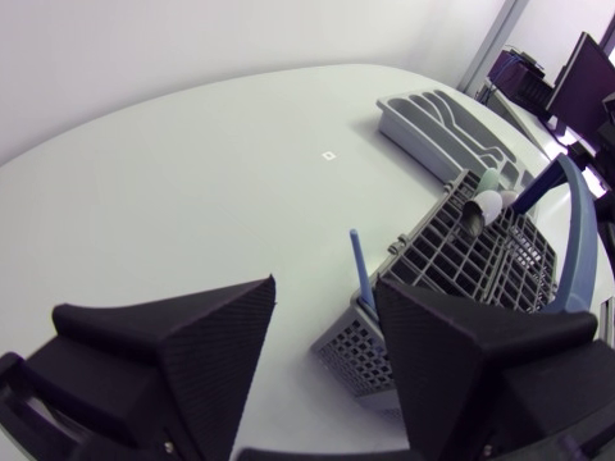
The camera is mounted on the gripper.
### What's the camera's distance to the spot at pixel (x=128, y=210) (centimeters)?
~28.2 cm

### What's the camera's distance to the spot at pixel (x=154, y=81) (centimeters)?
~39.5 cm

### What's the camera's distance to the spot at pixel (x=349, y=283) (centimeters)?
~30.0 cm

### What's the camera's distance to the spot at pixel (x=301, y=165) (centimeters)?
~38.8 cm

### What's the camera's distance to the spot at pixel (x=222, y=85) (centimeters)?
~46.8 cm

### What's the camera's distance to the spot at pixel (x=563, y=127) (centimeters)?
~101.2 cm

